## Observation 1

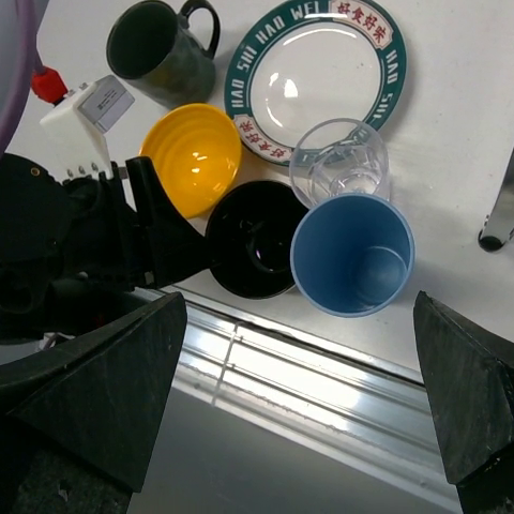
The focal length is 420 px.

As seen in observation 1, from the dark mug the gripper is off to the right.
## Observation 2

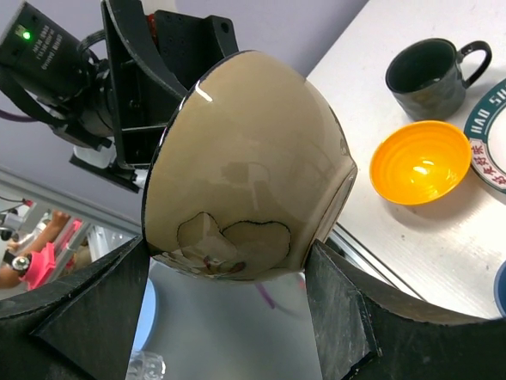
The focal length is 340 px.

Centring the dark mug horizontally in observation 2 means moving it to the left.
